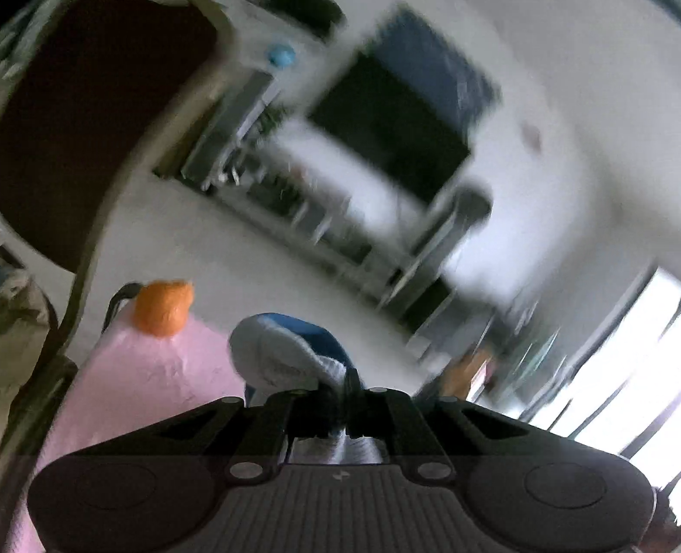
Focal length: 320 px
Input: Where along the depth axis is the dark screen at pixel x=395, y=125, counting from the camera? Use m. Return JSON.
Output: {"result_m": 2.181}
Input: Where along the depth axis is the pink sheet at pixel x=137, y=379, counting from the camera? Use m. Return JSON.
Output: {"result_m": 0.390}
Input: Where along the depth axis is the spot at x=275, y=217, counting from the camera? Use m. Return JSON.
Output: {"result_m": 2.356}
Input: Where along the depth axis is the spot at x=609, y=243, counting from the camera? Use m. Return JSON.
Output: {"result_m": 2.695}
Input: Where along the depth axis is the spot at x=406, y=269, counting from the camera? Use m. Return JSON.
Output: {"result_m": 2.498}
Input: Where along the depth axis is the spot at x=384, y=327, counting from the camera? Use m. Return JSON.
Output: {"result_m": 2.216}
